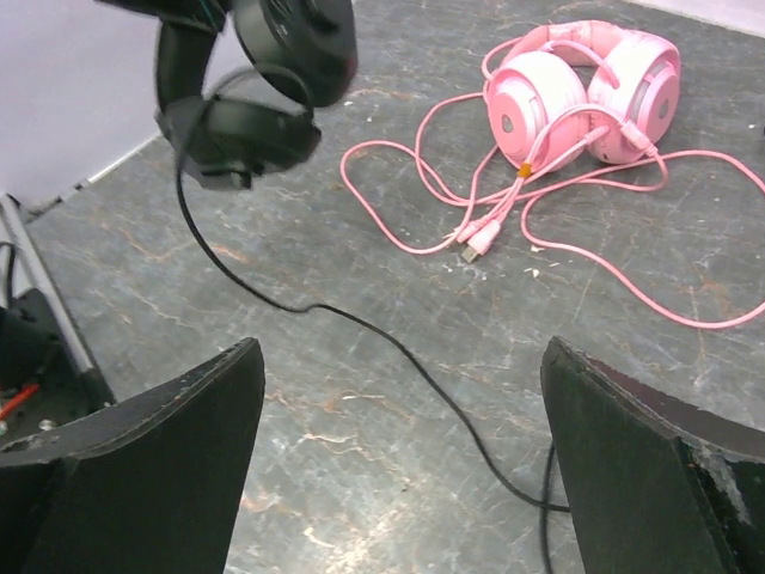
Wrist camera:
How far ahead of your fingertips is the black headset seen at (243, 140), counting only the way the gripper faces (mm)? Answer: 140 mm
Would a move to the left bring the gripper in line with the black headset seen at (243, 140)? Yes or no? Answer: Yes
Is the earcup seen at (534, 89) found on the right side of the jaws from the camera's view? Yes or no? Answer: Yes
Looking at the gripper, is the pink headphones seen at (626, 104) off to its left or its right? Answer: Right
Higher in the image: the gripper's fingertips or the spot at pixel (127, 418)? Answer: The gripper's fingertips
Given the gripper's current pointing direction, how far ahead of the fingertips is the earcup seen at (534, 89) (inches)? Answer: 12.1 in
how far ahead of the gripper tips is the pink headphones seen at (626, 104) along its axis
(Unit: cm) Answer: 28.0 cm
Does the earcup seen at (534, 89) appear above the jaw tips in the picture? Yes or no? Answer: Yes
